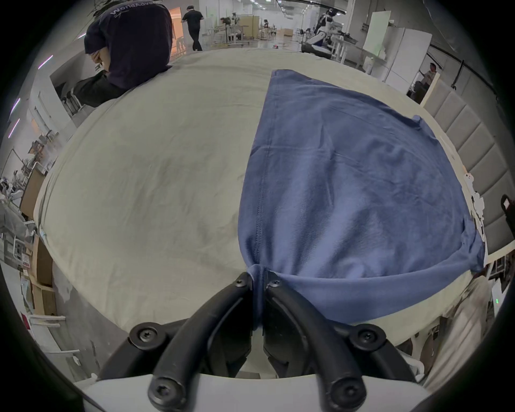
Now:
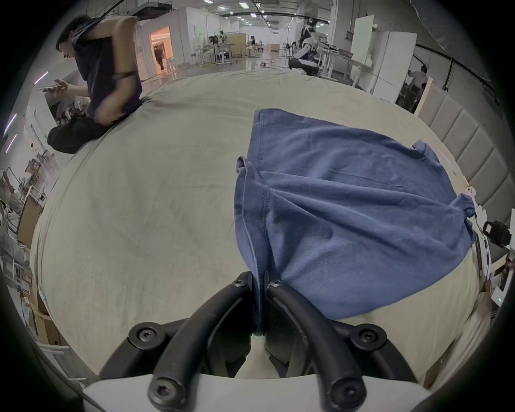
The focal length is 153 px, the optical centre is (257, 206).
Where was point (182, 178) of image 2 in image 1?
[215, 103]
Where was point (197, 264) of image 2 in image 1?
[228, 149]
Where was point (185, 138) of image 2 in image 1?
[214, 84]
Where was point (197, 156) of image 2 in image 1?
[226, 93]
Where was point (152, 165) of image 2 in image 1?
[184, 99]
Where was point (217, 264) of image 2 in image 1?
[247, 148]
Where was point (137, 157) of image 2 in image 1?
[167, 97]
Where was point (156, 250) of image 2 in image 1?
[189, 144]
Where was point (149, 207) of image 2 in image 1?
[183, 120]
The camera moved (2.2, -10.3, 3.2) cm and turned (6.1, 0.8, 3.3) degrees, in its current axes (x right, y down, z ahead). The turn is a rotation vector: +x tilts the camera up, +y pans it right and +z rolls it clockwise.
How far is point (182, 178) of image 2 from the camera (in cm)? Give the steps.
In image 1: (215, 103)
Lens distortion: too large to triangulate
Depth ≈ 19.3 cm
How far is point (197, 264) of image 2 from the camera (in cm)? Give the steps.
In image 1: (228, 149)
Lens distortion: too large to triangulate
Depth ≈ 13.7 cm
